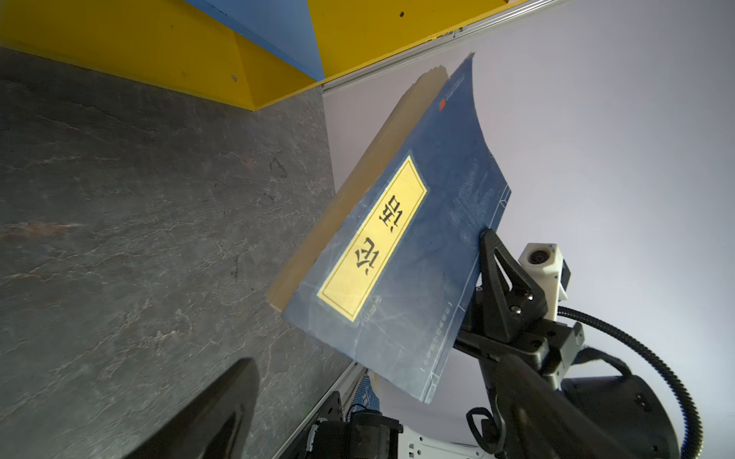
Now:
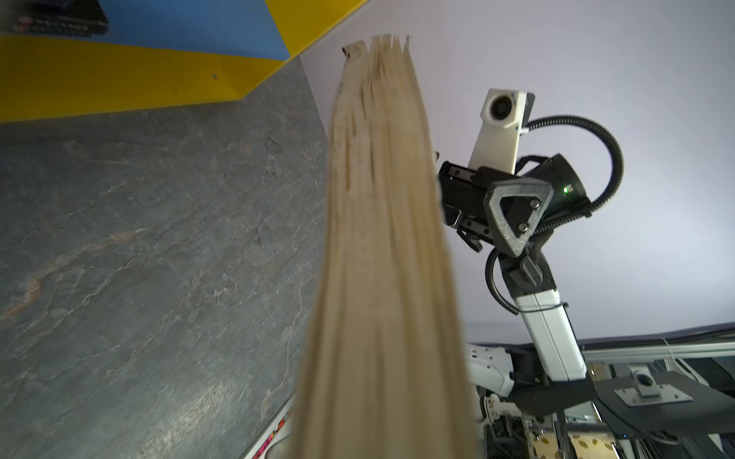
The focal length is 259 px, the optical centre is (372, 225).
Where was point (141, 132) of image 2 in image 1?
[124, 105]
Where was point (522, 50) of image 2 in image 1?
[539, 137]
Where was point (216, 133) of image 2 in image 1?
[219, 136]
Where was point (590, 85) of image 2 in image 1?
[601, 182]
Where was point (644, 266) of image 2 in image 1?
[652, 380]
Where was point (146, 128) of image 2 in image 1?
[134, 103]
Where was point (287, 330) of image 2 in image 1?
hidden
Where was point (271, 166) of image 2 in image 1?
[270, 189]
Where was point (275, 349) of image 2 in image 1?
hidden
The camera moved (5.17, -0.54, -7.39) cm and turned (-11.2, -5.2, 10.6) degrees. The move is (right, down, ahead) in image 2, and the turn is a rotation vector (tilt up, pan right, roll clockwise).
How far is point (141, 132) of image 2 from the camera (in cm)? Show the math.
Same point in image 1: (124, 105)
Lens distortion: small
Corrected for the turn = (124, 105) rotated by (11.2, 5.2, -10.6) degrees = (123, 100)
Shift in y = 100 - 132 = -32 px
Pixels from centre = 100 - 225 = -125 px
Depth = (focal length * move down - pixels from centre * move ahead) / shift = (259 * (-0.54) - (-125) * (-7.39)) / (-32) = (-139.86 - 923.75) / (-32) = -1063.61 / (-32) = 33.2 cm
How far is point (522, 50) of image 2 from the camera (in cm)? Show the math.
Same point in image 1: (539, 137)
Lens distortion: small, but non-square pixels can throw off triangulation
Depth ≈ 60.6 cm
